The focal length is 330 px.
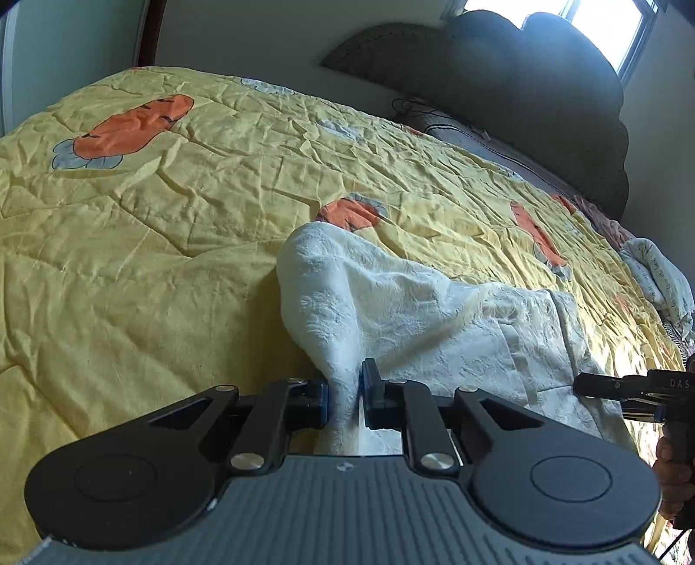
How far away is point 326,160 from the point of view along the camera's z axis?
34.4cm

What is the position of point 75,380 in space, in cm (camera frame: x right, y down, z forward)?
(-12.5, 4.1, 10.8)

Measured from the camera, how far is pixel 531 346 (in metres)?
0.21

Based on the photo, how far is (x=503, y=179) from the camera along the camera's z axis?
1.993ft

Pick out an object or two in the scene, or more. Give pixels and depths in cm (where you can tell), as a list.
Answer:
- white textured pants (391, 304): 17.8 cm
- window (608, 26)
- dark headboard (521, 95): 109.5 cm
- small folded white cloth (660, 278)

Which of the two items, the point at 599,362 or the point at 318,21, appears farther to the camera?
the point at 318,21

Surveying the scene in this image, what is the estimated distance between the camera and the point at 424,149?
20.42 inches

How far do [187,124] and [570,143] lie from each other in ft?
5.75

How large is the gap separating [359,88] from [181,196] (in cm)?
119.4

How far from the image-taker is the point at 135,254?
169mm

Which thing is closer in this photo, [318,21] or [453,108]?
[318,21]

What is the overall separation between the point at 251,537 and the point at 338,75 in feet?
4.54

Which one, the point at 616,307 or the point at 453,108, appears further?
the point at 453,108

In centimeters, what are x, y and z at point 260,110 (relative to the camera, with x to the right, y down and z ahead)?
(-11.7, -25.5, 39.3)

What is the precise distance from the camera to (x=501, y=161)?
91.2 centimetres

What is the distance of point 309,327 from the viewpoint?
142mm

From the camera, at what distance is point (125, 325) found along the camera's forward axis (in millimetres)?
138

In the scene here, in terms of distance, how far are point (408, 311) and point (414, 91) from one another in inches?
50.23
